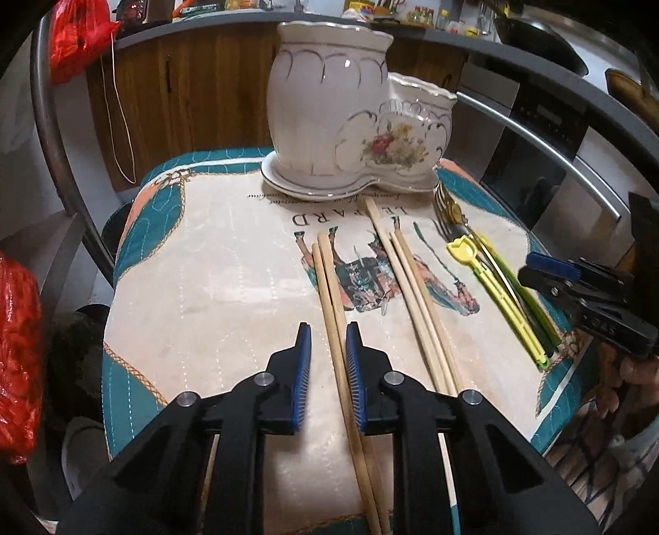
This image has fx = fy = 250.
- range to the quilted cloth at <214, 280>: 14.8 centimeters
- the quilted cloth at <214, 280> / the white ceramic two-pot utensil holder at <350, 119> distance: 13.7 centimeters
- the spot at <216, 382> distance from viewpoint: 10.9 centimeters
- the spot at <196, 303> depth value: 13.5 centimeters
- the white ceramic two-pot utensil holder at <350, 119> z distance from camera: 14.8 centimeters
- the spot at <261, 198> camera distance: 20.7 centimeters
- farther from camera (the spot at <393, 262> vs the spot at <125, 340>): The spot at <393, 262>
- depth offset the spot at <402, 258> relative to the spot at <462, 373>: 5.2 centimeters
